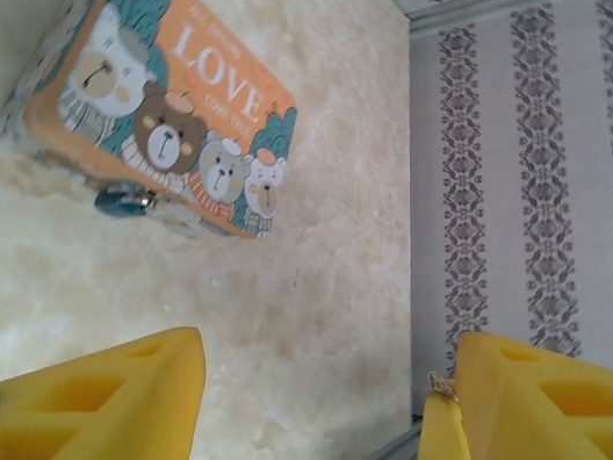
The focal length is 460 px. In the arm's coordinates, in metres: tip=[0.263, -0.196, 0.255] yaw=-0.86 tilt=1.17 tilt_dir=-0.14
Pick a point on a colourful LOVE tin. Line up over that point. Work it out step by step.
Colourful LOVE tin: pixel (153, 94)
Spot straight below the gripper: left of the image
Error right in the image: about 0.080 m
Error up in the image: about 0.119 m
Image right, in the arm's axes = (cos(yaw), sin(yaw)) = (cos(-0.86), sin(-0.86)) = (0.652, -0.758)
Image up, in the arm's axes = (-sin(yaw), cos(yaw)) = (0.758, 0.652)
Move = error right * image right + error up * image up = 0.080 * (0.652, -0.758) + 0.119 * (0.758, 0.652) = (0.142, 0.017) m
New position = tip + move = (0.263, -0.196) + (0.142, 0.017) = (0.405, -0.179) m
Distance to move = sqrt(0.142^2 + 0.017^2) = 0.143 m
Already lined up (within 0.02 m)? 0.143 >= 0.02, so no
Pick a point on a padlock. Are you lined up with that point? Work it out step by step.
Padlock: pixel (124, 201)
Spot straight below the gripper: left of the image
Error right in the image: about 0.101 m
Error up in the image: about 0.062 m
Image right, in the arm's axes = (cos(yaw), sin(yaw)) = (cos(-0.86), sin(-0.86)) = (0.652, -0.758)
Image up, in the arm's axes = (-sin(yaw), cos(yaw)) = (0.758, 0.652)
Move = error right * image right + error up * image up = 0.101 * (0.652, -0.758) + 0.062 * (0.758, 0.652) = (0.113, -0.036) m
New position = tip + move = (0.263, -0.196) + (0.113, -0.036) = (0.376, -0.232) m
Distance to move = sqrt(0.113^2 + (-0.036)^2) = 0.119 m
Lined up (within 0.02 m)? 0.119 >= 0.02, so no
